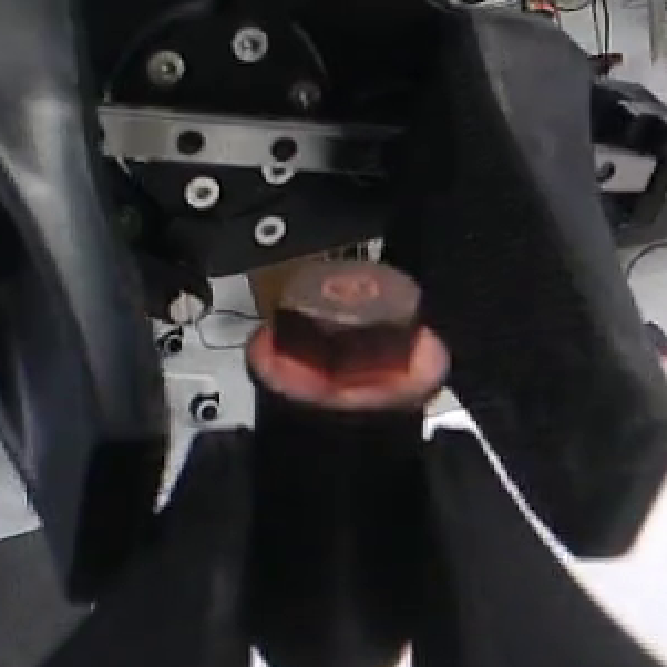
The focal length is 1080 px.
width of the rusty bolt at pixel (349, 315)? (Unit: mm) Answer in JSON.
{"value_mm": 13}
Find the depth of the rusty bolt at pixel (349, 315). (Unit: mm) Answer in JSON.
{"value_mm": 98}
